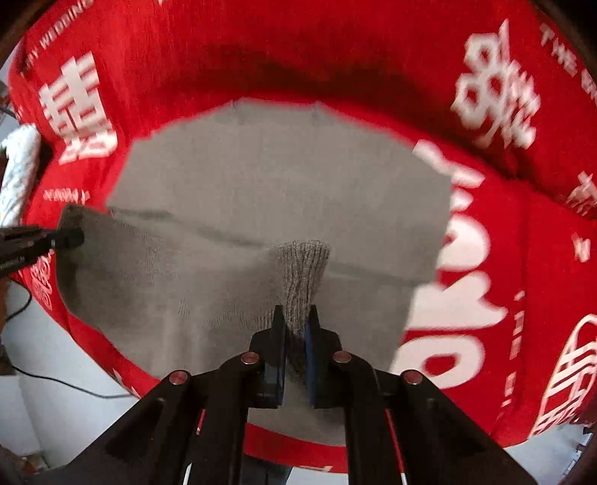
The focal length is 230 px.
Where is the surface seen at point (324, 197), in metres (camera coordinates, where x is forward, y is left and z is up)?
(0.252, -0.028, 0.049)

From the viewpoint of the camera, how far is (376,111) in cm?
28.2

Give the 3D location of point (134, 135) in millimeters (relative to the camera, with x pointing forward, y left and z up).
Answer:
(386, 364, 246)

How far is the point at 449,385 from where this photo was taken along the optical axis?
7.03 inches

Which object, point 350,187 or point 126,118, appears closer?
point 350,187

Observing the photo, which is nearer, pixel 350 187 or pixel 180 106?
pixel 350 187

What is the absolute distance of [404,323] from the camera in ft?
0.674

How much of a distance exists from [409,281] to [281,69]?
301 millimetres

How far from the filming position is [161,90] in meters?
0.293

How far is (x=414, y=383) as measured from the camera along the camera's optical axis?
0.062 metres

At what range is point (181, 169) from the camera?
0.958ft

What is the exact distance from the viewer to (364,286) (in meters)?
0.218

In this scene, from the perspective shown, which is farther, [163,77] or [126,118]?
[126,118]

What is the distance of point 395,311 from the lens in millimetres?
209

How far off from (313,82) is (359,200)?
174mm

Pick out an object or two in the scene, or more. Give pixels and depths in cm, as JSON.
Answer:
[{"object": "red cloth", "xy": [488, 280], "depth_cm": 21.0}, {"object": "garment", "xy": [280, 174], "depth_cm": 26.9}]

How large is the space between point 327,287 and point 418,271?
3.86 inches

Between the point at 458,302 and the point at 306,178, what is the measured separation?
22.4cm
